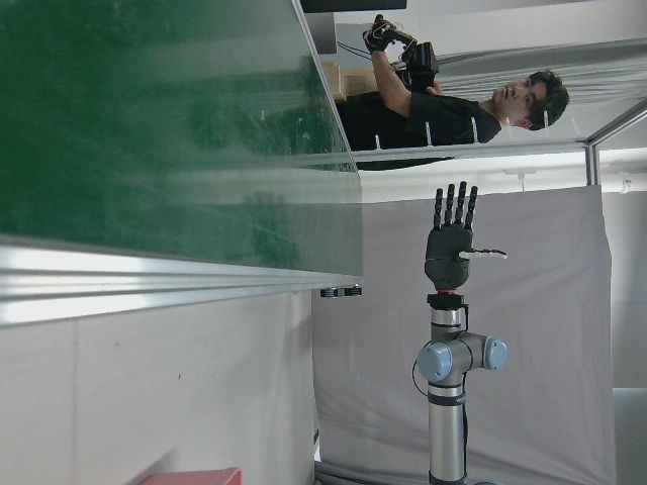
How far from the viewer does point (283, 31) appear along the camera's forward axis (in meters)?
0.381

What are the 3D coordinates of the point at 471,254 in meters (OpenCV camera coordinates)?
(0.354, 0.028, 1.127)

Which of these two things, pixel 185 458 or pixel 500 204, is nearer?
pixel 185 458

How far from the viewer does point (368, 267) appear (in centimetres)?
156.3

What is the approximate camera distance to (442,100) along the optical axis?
175.1 centimetres

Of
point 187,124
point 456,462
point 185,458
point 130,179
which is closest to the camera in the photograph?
point 130,179

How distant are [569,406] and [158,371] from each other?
1319mm

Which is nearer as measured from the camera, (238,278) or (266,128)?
(238,278)

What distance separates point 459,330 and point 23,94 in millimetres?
1101

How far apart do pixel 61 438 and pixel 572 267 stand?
1443 millimetres

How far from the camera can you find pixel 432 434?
3.339 ft

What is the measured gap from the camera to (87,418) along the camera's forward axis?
430 mm

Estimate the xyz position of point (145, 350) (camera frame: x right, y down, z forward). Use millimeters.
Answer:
(-206, 123, 532)

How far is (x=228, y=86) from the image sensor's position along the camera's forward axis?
24.5 cm

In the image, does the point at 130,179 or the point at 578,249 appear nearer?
the point at 130,179

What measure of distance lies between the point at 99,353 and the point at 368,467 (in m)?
1.298

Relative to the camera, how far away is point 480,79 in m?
2.568

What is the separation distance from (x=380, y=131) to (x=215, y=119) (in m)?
1.624

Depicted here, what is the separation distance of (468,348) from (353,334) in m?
0.555

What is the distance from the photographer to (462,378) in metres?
1.018

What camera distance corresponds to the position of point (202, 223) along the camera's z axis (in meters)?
0.206

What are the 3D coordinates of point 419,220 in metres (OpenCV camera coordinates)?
(0.312, -0.072, 1.548)

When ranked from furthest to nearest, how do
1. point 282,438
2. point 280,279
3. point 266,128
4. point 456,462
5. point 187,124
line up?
point 282,438 → point 456,462 → point 280,279 → point 266,128 → point 187,124
